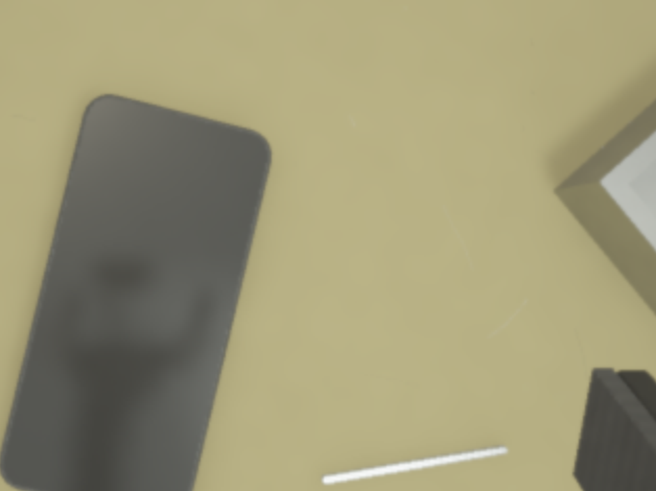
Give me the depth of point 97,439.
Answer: Approximately 34.2 cm.
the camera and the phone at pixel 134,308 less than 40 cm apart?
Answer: yep
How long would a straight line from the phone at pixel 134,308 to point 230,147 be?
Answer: roughly 7.4 cm
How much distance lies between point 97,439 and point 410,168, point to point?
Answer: I'd say 16.9 cm.
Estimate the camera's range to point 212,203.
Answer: Roughly 35.5 cm.
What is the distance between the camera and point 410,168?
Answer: Close to 38.3 cm.
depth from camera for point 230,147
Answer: About 35.8 cm from the camera.
